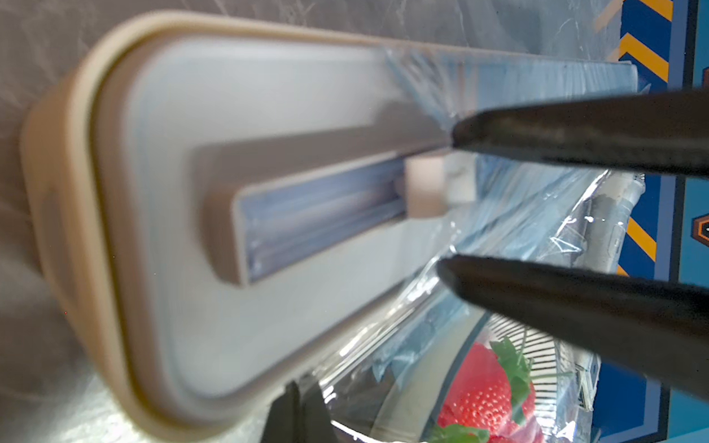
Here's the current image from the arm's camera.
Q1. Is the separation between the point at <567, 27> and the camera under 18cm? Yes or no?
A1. No.

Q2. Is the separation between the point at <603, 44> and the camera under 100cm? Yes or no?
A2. Yes.

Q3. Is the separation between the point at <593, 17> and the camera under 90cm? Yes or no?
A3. Yes.

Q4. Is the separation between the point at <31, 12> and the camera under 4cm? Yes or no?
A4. No.

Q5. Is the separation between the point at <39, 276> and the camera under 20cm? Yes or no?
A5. Yes.

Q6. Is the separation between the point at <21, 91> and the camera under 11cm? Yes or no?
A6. Yes.

